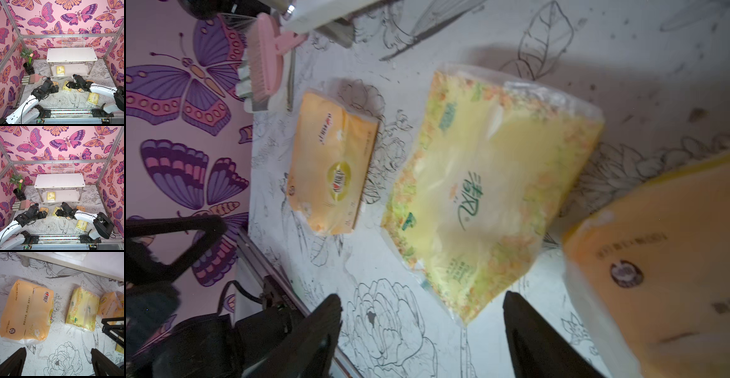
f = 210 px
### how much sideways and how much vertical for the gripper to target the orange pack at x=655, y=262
Right 8.8 cm, up 2.8 cm

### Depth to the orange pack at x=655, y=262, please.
8.0 cm

